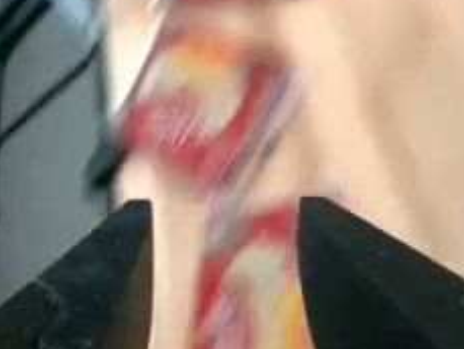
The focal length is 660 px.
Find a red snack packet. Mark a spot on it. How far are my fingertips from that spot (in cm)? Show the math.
Where the fingertips would meet: at (220, 223), depth ~ 10.9 cm
Red snack packet: at (207, 104), depth ~ 47.6 cm
Ahead = object depth - fingertip depth = 47.6 - 10.9 = 36.7 cm
Right of the fingertips ~ 2.6 cm
Down from the fingertips ~ -2.4 cm
Total distance = sqrt(ahead**2 + right**2 + down**2) = sqrt(36.7**2 + 2.6**2 + (-2.4)**2) = 36.9 cm
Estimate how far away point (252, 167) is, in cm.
43.4
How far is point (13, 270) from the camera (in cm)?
226.8
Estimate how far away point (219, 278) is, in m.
0.404
